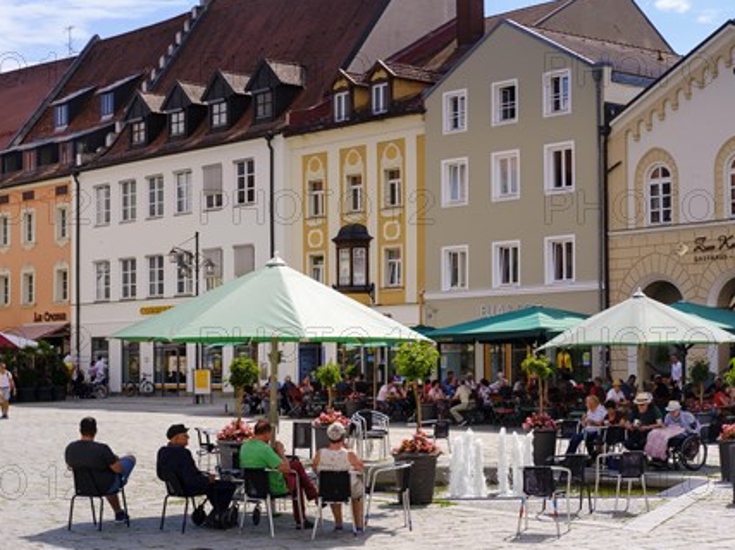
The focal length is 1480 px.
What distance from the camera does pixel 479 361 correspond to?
149ft

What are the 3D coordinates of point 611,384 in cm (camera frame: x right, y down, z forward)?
(597, 267, 3612)

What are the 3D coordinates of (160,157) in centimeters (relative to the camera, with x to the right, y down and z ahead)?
(-798, -456, 5712)

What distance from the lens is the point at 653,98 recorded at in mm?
41045

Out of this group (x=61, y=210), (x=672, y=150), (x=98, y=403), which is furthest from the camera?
(x=61, y=210)

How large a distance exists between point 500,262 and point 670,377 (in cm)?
951

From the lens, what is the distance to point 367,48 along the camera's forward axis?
52490 mm

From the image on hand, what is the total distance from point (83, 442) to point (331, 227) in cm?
3489

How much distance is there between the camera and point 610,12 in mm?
49603

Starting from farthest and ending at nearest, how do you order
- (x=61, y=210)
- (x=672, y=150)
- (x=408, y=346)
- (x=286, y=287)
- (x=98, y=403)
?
(x=61, y=210) → (x=98, y=403) → (x=672, y=150) → (x=408, y=346) → (x=286, y=287)

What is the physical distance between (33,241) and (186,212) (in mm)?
10823

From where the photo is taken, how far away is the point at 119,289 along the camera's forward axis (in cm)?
5951

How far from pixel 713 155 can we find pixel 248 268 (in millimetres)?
19419

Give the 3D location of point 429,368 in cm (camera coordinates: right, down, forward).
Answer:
(126, 191, 3010)

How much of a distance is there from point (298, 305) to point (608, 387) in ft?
66.4

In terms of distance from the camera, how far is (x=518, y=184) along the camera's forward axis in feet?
146

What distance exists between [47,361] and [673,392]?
28.1 metres

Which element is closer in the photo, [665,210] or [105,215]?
[665,210]

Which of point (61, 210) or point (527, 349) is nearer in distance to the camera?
point (527, 349)

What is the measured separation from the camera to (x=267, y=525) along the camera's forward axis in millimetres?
16433

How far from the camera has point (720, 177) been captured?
39.6 metres

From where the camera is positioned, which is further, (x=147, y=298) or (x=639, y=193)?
(x=147, y=298)

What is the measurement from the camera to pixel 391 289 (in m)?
48.5
